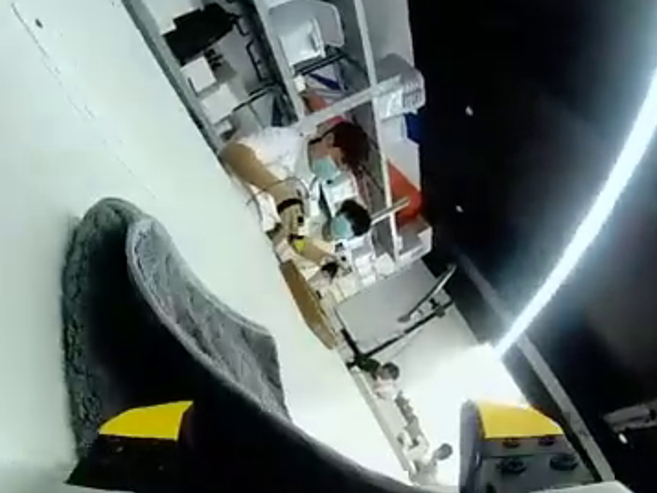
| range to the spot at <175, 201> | 433 millimeters |
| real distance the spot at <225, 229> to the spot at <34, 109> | 506 millimeters |
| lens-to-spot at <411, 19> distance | 3299 millimeters |
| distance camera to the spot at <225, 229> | 679 millimeters |
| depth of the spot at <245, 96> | 2881 millimeters |
